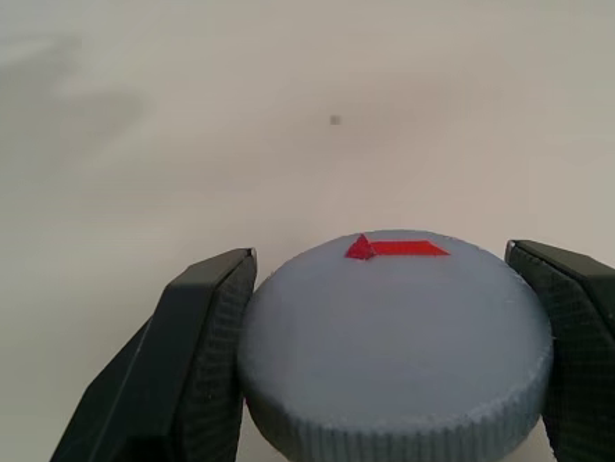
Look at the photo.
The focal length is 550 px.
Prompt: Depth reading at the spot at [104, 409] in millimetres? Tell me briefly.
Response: The spot at [104, 409] appears at a camera distance of 63mm.

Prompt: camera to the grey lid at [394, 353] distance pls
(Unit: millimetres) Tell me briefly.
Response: The grey lid at [394, 353] sits 73mm from the camera.

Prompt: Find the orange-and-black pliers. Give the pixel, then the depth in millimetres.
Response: The camera can't see the orange-and-black pliers from here.

